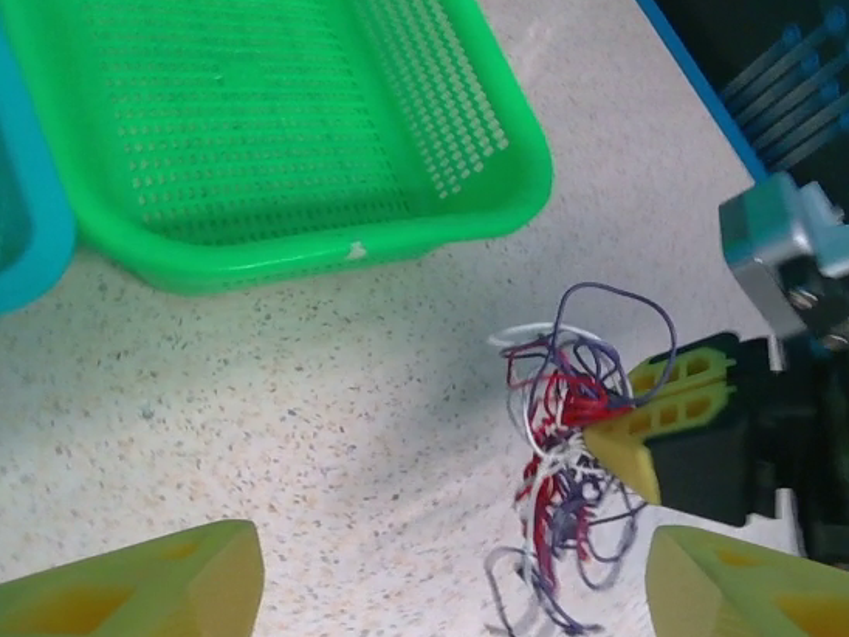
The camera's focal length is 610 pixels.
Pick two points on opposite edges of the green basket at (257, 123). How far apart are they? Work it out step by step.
True span ≈ 25.4 cm
Opposite edges: (44, 127), (538, 127)
Span in pixels = 538 − 44 = 494 px
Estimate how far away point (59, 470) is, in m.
0.27
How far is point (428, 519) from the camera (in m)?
0.34
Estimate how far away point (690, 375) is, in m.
0.25
